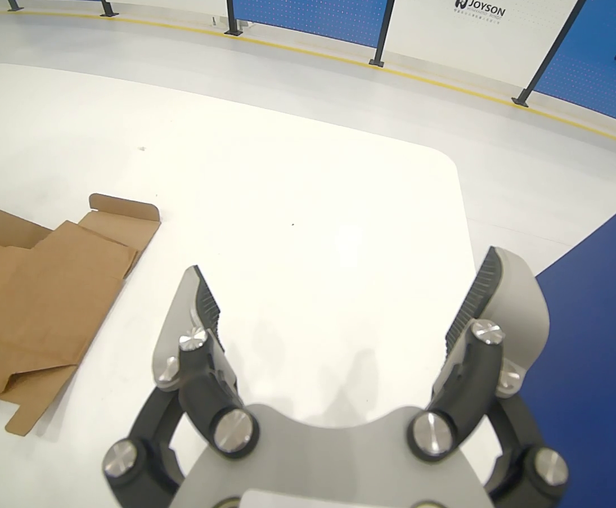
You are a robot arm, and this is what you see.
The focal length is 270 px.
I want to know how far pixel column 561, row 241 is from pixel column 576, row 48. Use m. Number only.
1.871
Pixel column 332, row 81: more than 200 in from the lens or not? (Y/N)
N
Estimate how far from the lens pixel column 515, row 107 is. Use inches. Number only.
93.6
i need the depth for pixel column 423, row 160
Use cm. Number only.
43.9
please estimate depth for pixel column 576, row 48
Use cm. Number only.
186.9
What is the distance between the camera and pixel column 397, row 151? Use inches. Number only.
17.6
